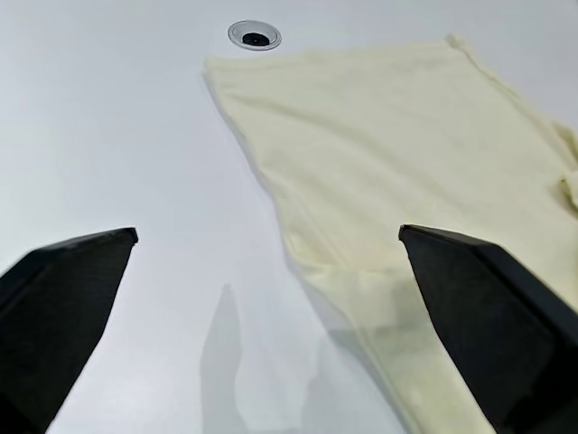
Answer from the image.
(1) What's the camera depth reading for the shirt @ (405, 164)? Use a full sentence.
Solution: Seen from the camera, the shirt @ (405, 164) lies at a depth of 24.6 cm.
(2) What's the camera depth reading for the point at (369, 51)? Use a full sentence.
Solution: Seen from the camera, the point at (369, 51) lies at a depth of 33.9 cm.
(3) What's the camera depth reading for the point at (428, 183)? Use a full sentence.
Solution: Seen from the camera, the point at (428, 183) lies at a depth of 23.6 cm.
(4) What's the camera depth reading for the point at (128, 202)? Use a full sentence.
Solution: Seen from the camera, the point at (128, 202) lies at a depth of 19.8 cm.
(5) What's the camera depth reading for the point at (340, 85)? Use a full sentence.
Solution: Seen from the camera, the point at (340, 85) lies at a depth of 29.8 cm.
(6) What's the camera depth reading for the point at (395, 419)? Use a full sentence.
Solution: Seen from the camera, the point at (395, 419) lies at a depth of 14.7 cm.
